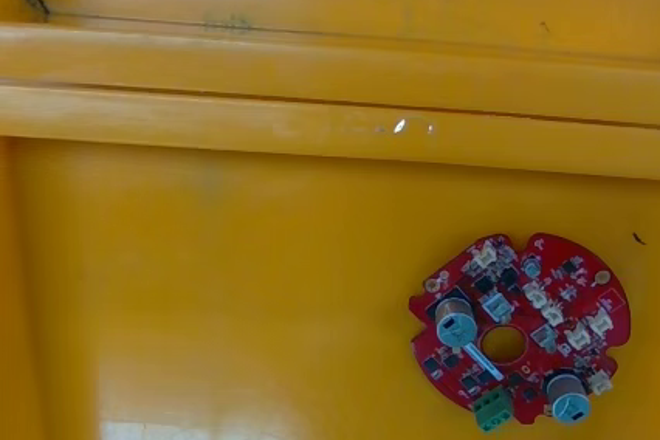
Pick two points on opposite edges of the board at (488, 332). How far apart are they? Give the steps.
Physical span ≈ 9.2 cm
Edge pixels: (413, 340), (629, 320)
Span in the image = √((629 − 413)² + (340 − 320)²) = 217 px
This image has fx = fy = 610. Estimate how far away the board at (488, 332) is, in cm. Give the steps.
Distance from the camera = focal length × physical span ÷ span in the image = 610 × 9.2 ÷ 217 = 25.9 cm
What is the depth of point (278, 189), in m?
0.248
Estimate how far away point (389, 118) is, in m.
0.177
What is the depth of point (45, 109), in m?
0.174
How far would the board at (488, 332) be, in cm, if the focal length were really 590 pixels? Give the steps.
Distance from the camera = focal length × physical span ÷ span in the image = 590 × 9.2 ÷ 217 = 25.0 cm
